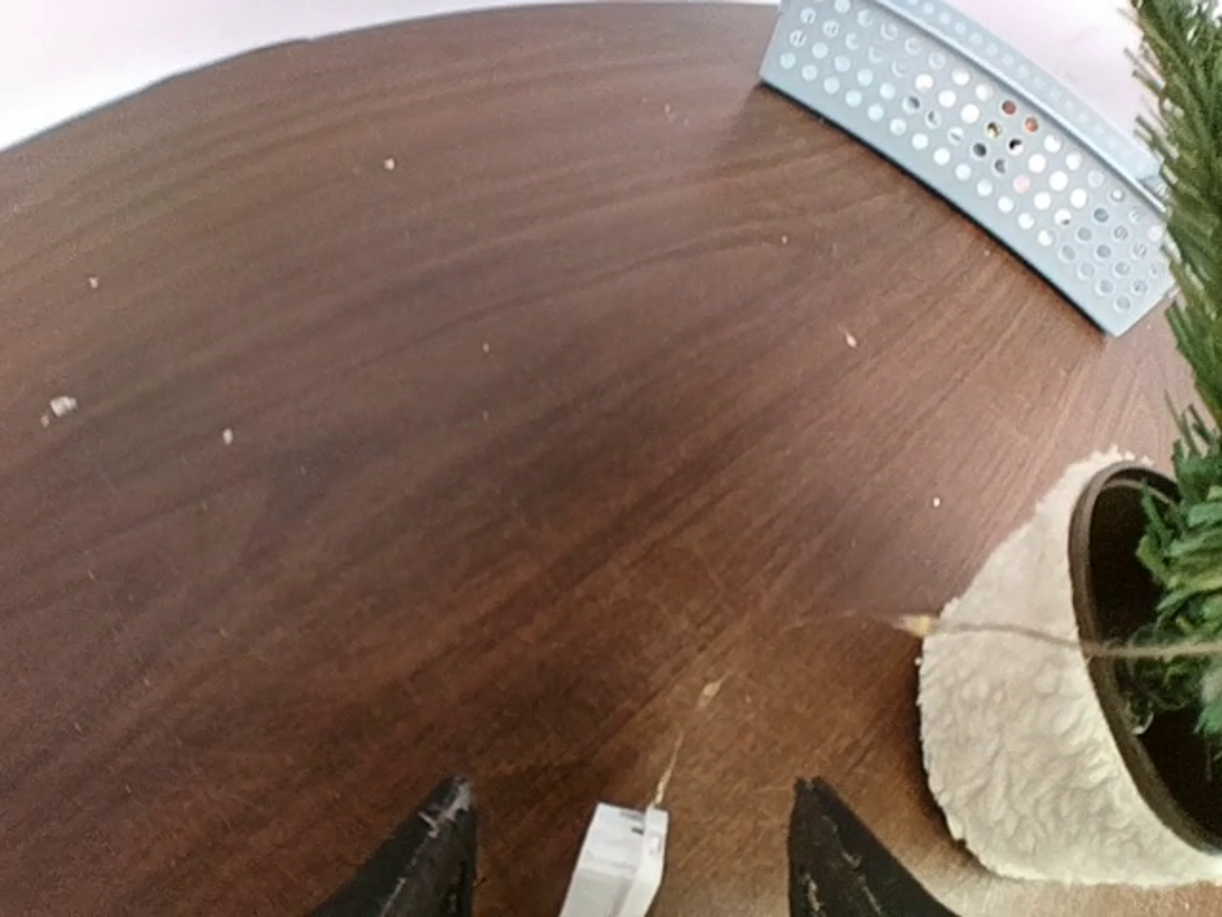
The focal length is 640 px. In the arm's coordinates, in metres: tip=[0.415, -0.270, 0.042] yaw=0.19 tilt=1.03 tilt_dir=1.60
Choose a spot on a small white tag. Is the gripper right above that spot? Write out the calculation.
Small white tag: at (617, 877)
Spot straight below the gripper: (620, 816)
Error right in the image ≈ -0.001 m
Error up in the image ≈ -0.011 m
Image right, in the arm's axes = (cos(yaw), sin(yaw)) = (cos(0.19), sin(0.19)) = (0.982, 0.189)
Image up, in the arm's axes = (-sin(yaw), cos(yaw)) = (-0.189, 0.982)
Move = error right · image right + error up · image up = -0.001 · (0.982, 0.189) + (-0.011) · (-0.189, 0.982) = (0.001, -0.011) m
Goal = tip + move = (0.415, -0.270) + (0.001, -0.011) = (0.416, -0.281) m
Length of the move = √(0.001² + (-0.011)²) = 0.011 m
Lined up (within 0.02 m)? 0.011 < 0.02, so yes
